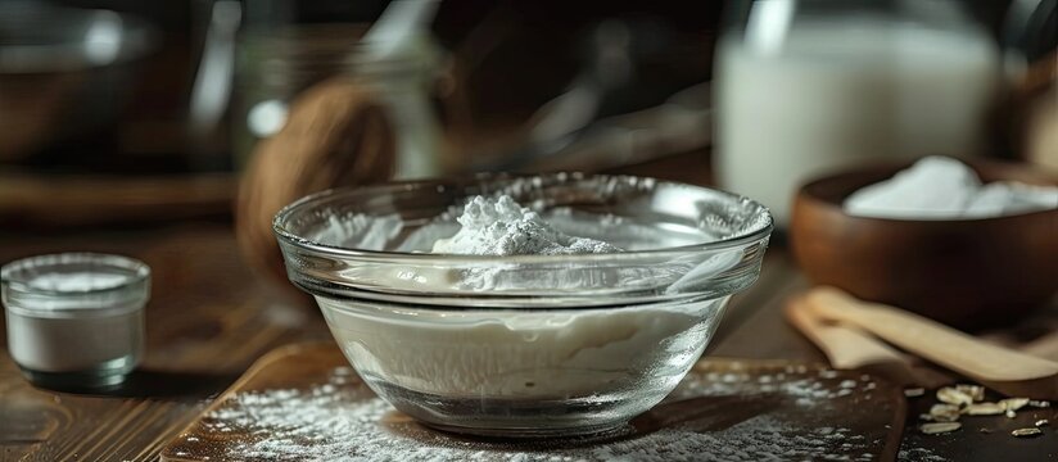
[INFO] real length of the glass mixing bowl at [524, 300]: 0.156 m
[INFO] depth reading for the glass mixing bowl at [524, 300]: 0.770 m
